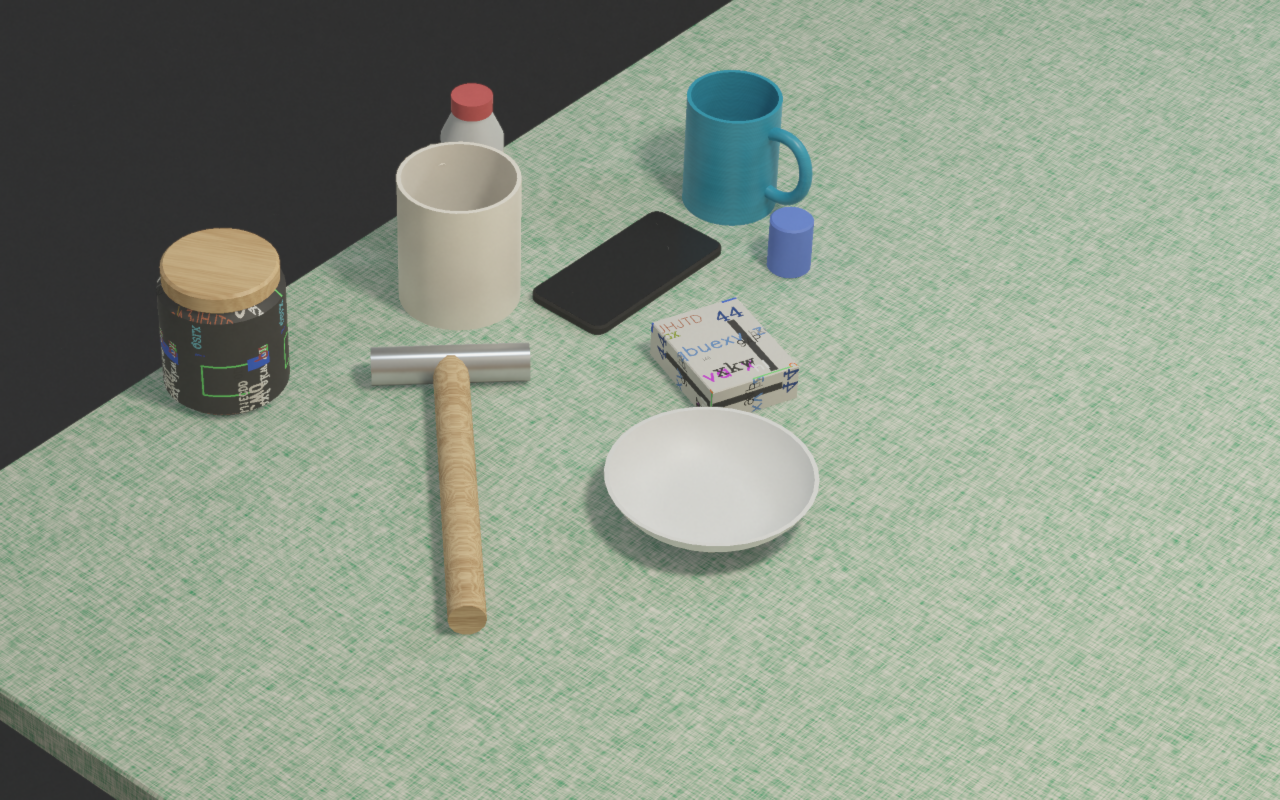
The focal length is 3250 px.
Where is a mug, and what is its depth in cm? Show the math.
Pixel: (459, 235)
Endpoints: (459, 142), (459, 329)
Size in pixels = 329 - 142 = 187 px
Actual size ≈ 13.4 cm
Distance from the camera = focal length * actual size / size in pixels = 3250 * 13.4 / 187 = 232.9 cm
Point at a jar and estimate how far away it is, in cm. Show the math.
Pixel: (223, 322)
Endpoints: (217, 228), (228, 414)
Size in pixels = sqrt((228 - 217)^2 + (414 - 228)^2) = 186 px
Actual size ≈ 12.7 cm
Distance from the camera = focal length * actual size / size in pixels = 3250 * 12.7 / 186 = 221.9 cm
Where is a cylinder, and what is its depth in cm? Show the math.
Pixel: (790, 242)
Endpoints: (788, 277), (792, 207)
Size in pixels = sqrt((792 - 788)^2 + (277 - 207)^2) = 70 px
Actual size ≈ 5.1 cm
Distance from the camera = focal length * actual size / size in pixels = 3250 * 5.1 / 70 = 236.8 cm
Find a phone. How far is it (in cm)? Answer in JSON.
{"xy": [626, 272], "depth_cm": 235.6}
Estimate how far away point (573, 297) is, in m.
2.331
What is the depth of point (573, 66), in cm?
385.1
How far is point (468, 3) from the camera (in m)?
3.953
